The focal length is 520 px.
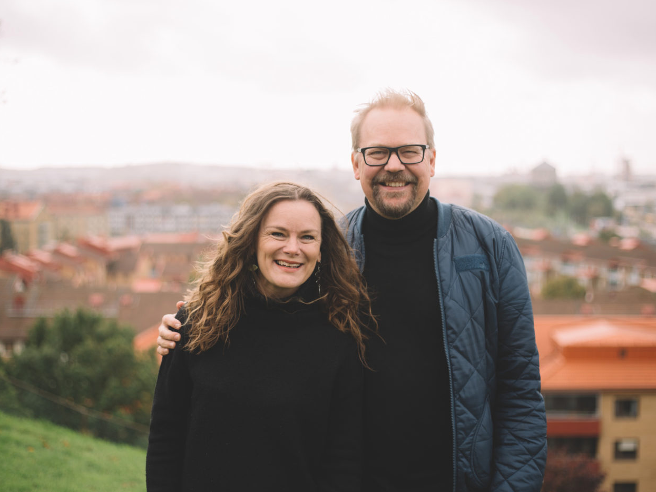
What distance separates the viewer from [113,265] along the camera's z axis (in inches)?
2413

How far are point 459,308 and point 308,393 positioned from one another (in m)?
0.77

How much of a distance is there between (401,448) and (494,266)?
2.92 ft

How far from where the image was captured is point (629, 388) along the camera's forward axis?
1595 centimetres

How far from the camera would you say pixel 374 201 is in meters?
2.38

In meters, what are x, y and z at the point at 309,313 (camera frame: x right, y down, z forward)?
(-0.08, 0.27, 2.12)

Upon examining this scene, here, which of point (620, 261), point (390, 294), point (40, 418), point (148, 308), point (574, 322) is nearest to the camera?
point (390, 294)

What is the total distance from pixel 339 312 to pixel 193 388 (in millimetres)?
653

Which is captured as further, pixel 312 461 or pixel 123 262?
pixel 123 262

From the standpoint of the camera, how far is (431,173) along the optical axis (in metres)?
2.38

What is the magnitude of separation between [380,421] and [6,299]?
3138 centimetres

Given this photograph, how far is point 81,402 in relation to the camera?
16147mm

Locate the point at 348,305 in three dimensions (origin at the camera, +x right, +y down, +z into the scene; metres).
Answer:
(0.09, 0.25, 2.17)

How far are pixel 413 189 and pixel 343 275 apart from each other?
0.51m

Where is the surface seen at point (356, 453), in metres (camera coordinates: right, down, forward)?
(0.11, 0.81, 2.05)

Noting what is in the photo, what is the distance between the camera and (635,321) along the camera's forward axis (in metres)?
20.8

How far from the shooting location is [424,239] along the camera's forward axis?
2428 millimetres

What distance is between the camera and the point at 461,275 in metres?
2.32

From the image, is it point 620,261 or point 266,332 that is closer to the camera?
point 266,332

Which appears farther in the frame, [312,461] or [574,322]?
[574,322]

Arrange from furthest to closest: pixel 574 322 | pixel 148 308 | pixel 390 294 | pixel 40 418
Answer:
pixel 148 308, pixel 574 322, pixel 40 418, pixel 390 294

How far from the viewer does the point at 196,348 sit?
2.07 meters

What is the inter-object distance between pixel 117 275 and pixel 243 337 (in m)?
62.7
